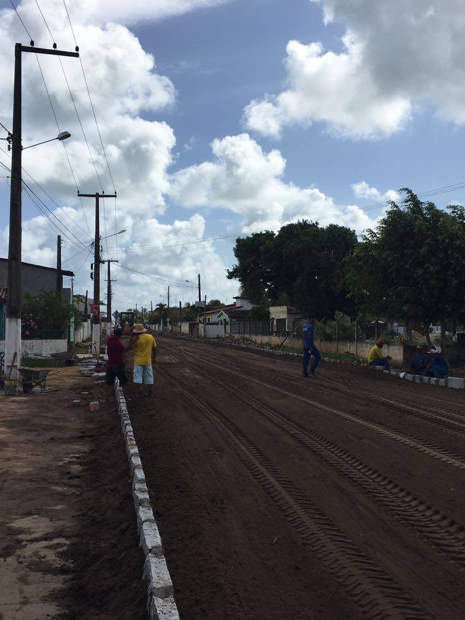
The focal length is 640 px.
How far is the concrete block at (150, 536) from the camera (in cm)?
484.0
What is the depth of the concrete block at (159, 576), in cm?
407.0
